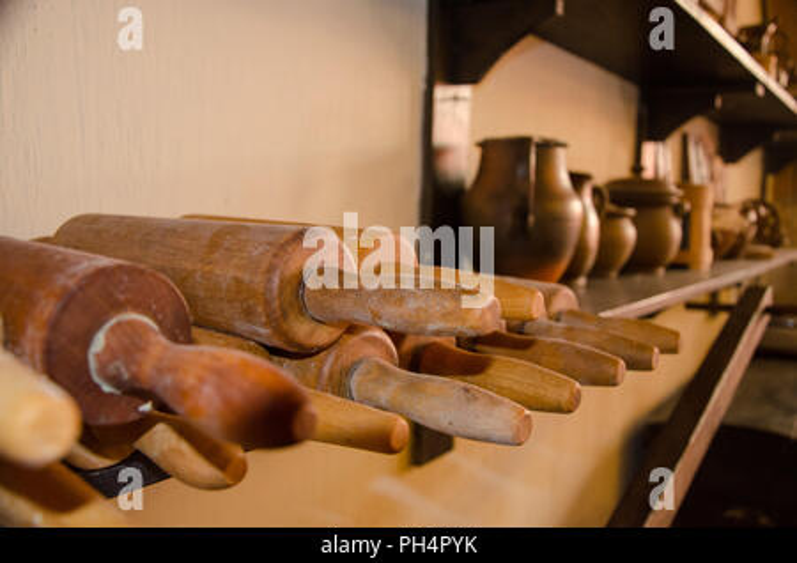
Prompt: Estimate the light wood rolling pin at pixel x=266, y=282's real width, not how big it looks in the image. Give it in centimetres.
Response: 7.4cm

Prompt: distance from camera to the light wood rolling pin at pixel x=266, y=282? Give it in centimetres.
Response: 58.3cm

